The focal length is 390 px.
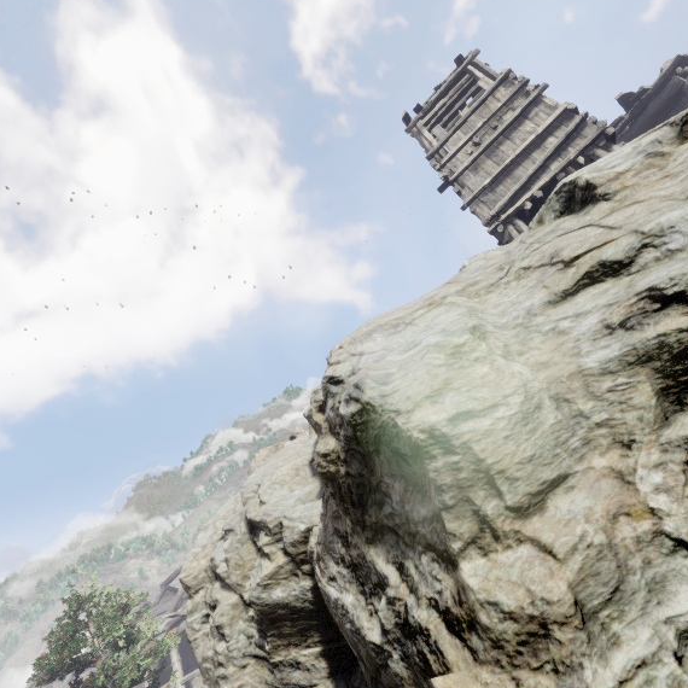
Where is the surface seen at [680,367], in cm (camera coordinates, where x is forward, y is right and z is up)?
(222, 193, -13)

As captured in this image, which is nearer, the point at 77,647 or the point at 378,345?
the point at 378,345

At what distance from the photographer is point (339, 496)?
364cm

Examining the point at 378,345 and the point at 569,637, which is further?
the point at 378,345

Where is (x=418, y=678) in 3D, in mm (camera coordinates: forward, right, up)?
(2477, 464, -2080)

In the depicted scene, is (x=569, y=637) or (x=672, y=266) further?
(x=672, y=266)

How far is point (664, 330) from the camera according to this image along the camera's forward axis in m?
2.26

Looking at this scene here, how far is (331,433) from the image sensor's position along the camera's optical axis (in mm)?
3620

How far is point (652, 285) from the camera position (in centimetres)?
232

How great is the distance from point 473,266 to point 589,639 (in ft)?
13.0

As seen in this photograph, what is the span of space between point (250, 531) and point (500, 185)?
11.5 metres

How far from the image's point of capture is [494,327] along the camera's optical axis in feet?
10.0

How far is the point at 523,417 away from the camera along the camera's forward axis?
228 cm

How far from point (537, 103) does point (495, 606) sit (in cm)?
1351

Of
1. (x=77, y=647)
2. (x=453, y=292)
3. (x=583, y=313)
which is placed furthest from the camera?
(x=77, y=647)

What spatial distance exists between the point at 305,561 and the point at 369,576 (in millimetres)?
2826

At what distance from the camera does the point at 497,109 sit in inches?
465

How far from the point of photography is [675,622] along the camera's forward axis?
1797 millimetres

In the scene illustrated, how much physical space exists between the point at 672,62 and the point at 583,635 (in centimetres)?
1853

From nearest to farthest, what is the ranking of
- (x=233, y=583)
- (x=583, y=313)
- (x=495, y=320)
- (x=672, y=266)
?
(x=672, y=266)
(x=583, y=313)
(x=495, y=320)
(x=233, y=583)

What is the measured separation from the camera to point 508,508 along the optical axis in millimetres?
2138

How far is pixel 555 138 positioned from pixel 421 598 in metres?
12.5

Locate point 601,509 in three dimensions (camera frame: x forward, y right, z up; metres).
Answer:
(2.10, 1.38, -0.89)
